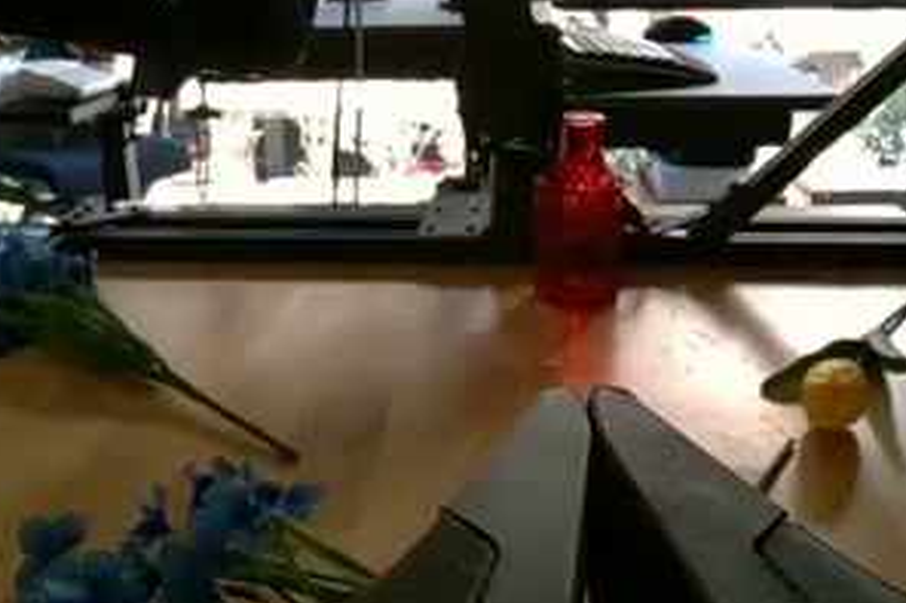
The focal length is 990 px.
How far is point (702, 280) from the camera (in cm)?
72.5
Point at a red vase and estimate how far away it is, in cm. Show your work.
Location: (583, 191)
Edge pixels: (580, 111), (580, 304)
Size in the image = 304 - 111 = 193 px
Real size ≈ 13.6 cm
Depth = focal length · real size / size in the image = 990 · 13.6 / 193 = 69.8 cm
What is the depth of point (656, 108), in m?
1.098
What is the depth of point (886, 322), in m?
0.639
